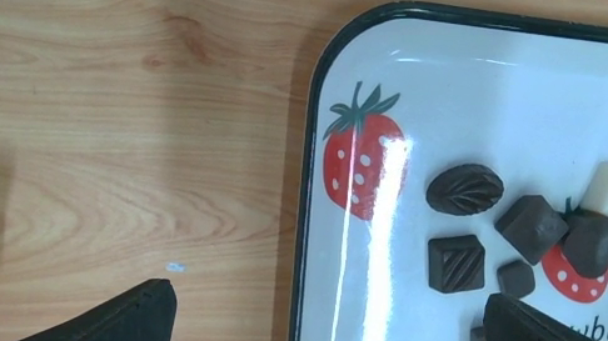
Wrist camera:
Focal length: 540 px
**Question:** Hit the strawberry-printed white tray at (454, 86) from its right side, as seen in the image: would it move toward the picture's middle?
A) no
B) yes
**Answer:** B

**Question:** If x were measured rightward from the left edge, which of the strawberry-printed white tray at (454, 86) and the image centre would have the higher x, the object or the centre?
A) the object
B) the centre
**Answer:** A

